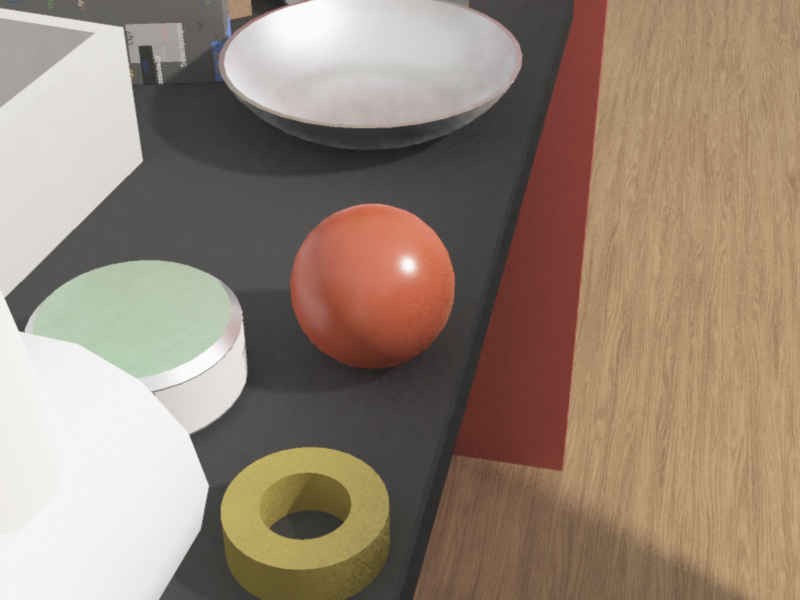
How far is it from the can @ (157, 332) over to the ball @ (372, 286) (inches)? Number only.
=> 3.4
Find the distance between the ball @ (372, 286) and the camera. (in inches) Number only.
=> 19.1
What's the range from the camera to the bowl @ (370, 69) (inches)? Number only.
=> 29.1
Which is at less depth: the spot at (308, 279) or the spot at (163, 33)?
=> spot at (308, 279)
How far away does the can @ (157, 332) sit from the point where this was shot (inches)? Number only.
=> 19.4
